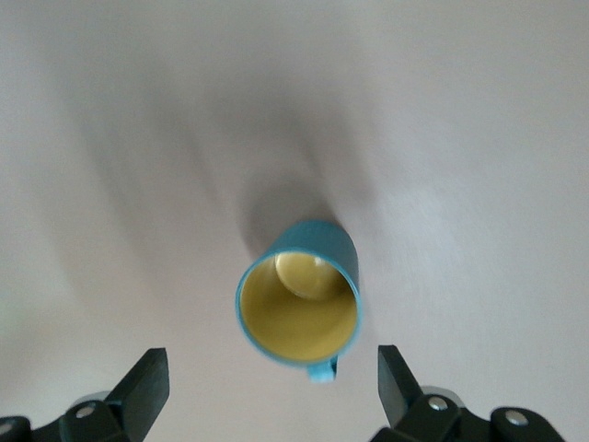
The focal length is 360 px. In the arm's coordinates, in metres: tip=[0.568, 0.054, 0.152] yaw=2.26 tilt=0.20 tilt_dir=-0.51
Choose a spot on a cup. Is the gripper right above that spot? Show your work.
Cup: at (297, 299)
Spot straight below the gripper: (313, 262)
Error right in the picture: about -0.012 m
Error up in the picture: about -0.029 m
Picture right, in the arm's axes = (cos(yaw), sin(yaw)) = (cos(2.26), sin(2.26)) = (-0.636, 0.772)
Picture up, in the arm's axes = (-sin(yaw), cos(yaw)) = (-0.772, -0.636)
Move = error right * picture right + error up * picture up = -0.012 * (-0.636, 0.772) + (-0.029) * (-0.772, -0.636) = (0.030, 0.009) m
Target = tip + move = (0.568, 0.054) + (0.030, 0.009) = (0.598, 0.063) m
Distance to move = sqrt(0.030^2 + 0.009^2) = 0.031 m
Lined up (within 0.02 m)? 0.031 >= 0.02, so no
